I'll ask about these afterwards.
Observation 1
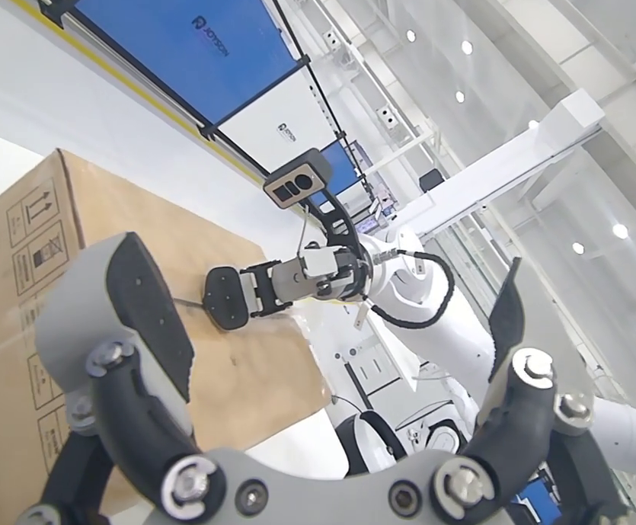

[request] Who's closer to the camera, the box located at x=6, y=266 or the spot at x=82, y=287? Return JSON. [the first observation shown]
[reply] {"answer": "spot at x=82, y=287"}
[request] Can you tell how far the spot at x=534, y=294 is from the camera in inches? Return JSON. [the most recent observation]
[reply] {"answer_in": 3.7}
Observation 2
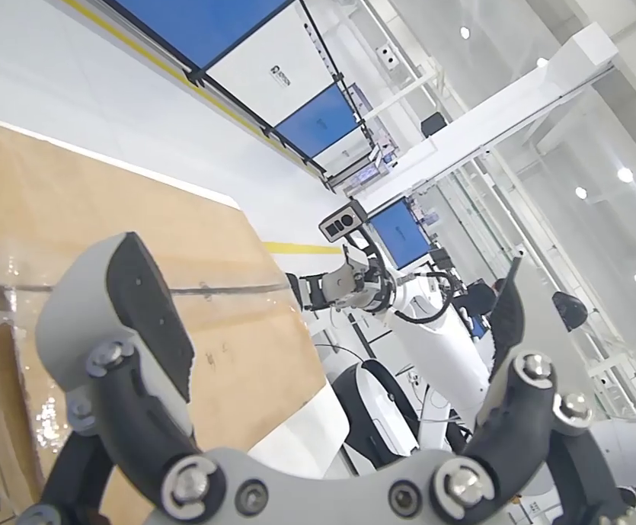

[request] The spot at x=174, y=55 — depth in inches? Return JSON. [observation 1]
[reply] {"answer_in": 97.4}
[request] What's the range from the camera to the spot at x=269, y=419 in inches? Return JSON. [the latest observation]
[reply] {"answer_in": 11.8}
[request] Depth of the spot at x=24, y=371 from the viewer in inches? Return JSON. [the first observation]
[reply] {"answer_in": 8.9}
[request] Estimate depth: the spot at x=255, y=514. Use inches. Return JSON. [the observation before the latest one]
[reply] {"answer_in": 2.4}
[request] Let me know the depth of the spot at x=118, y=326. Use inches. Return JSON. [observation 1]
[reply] {"answer_in": 3.2}
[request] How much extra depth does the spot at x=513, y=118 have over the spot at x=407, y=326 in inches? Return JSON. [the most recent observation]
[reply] {"answer_in": 241.7}
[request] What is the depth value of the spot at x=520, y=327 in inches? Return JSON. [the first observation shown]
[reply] {"answer_in": 3.5}
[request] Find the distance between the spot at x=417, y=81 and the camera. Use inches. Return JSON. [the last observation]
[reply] {"answer_in": 308.8}
